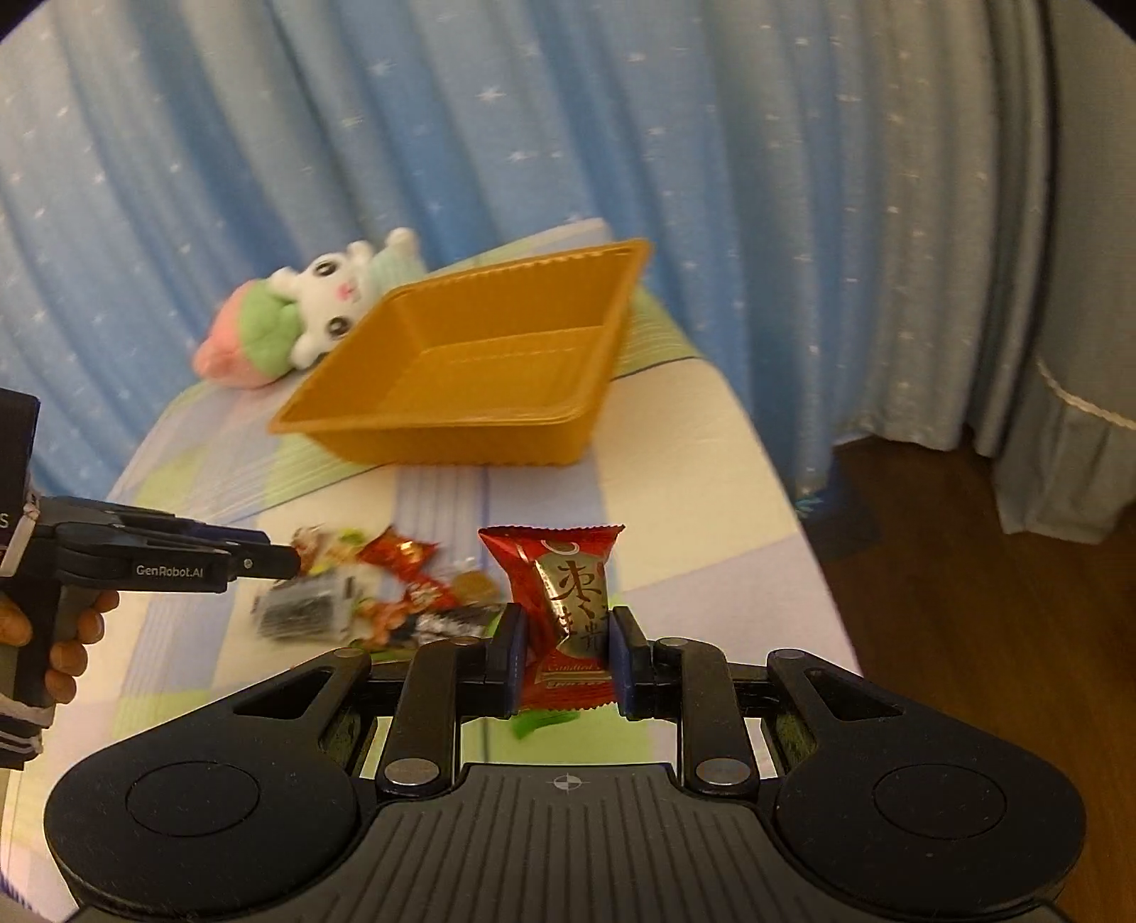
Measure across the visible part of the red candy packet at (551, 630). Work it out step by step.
True size ~ 4.9 cm
Endpoints: (550, 528), (552, 709)
Apparent size = sqrt((552 - 550)**2 + (709 - 528)**2) = 181 px
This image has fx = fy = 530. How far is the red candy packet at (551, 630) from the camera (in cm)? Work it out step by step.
Depth = focal length * true size / apparent size = 530 * 4.9 / 181 = 14.3 cm
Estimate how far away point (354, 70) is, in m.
0.531
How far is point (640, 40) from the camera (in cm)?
56.1
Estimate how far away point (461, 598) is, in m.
0.272
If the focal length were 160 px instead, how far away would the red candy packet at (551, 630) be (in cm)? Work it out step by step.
Depth = focal length * true size / apparent size = 160 * 4.9 / 181 = 4.3 cm
